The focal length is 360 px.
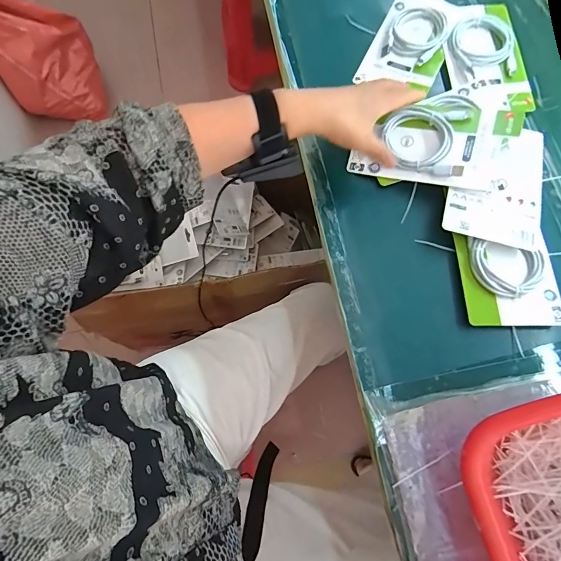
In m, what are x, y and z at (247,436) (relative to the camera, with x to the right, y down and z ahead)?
(-0.049, 0.233, 0.540)

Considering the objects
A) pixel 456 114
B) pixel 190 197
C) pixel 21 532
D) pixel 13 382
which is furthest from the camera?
pixel 456 114

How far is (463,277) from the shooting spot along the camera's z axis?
1.328 feet

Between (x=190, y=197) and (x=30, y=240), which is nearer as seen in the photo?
(x=30, y=240)

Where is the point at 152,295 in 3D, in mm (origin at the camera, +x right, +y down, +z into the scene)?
(-239, 27, 670)

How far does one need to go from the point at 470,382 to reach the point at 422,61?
0.421m

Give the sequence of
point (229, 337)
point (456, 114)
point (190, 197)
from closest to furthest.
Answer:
point (190, 197)
point (456, 114)
point (229, 337)

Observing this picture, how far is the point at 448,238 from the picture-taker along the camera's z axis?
0.419 metres

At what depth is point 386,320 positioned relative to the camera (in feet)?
1.315

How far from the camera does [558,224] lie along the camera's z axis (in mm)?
438

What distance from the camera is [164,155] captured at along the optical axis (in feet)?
1.047

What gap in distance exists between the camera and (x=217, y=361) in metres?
0.556

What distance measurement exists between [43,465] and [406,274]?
0.364 meters

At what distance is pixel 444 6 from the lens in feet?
1.699

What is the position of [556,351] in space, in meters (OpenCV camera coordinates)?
(0.294, 0.075, 0.393)

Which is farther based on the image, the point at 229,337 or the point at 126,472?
the point at 229,337

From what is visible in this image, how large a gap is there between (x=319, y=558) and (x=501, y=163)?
0.538 m

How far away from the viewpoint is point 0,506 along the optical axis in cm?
15.3

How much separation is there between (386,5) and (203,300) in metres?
0.568

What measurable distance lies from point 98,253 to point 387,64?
17.84 inches

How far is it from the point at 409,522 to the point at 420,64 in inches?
21.56

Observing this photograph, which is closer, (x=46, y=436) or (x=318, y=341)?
(x=46, y=436)

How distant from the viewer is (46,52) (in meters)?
1.168
